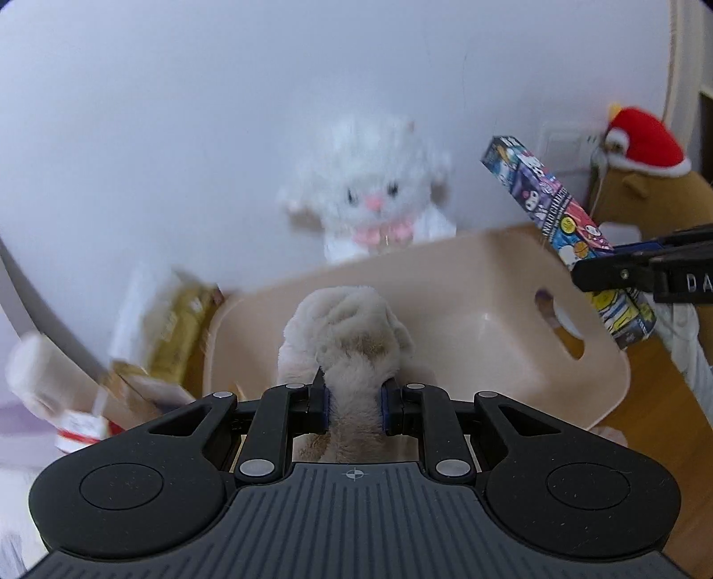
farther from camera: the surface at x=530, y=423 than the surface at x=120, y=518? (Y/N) Y.
